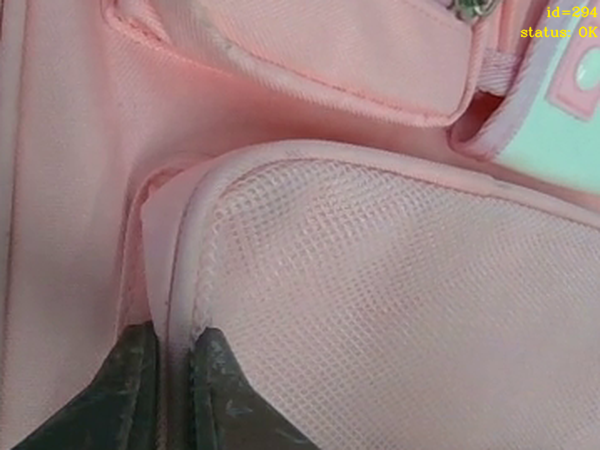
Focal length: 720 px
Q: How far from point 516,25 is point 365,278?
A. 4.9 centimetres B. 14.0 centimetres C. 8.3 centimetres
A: C. 8.3 centimetres
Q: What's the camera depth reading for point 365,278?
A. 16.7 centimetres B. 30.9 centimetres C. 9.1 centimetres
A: A. 16.7 centimetres
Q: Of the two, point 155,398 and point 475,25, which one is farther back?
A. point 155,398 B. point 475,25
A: B. point 475,25
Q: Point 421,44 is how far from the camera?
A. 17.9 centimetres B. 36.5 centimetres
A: A. 17.9 centimetres
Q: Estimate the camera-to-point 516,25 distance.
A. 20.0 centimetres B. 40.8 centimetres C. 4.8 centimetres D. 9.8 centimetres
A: A. 20.0 centimetres
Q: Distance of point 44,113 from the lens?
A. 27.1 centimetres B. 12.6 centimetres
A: B. 12.6 centimetres
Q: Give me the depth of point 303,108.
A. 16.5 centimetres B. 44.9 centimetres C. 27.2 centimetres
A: A. 16.5 centimetres
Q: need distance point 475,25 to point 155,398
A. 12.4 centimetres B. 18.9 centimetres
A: A. 12.4 centimetres
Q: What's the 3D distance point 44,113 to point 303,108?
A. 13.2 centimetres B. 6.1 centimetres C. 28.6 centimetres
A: B. 6.1 centimetres
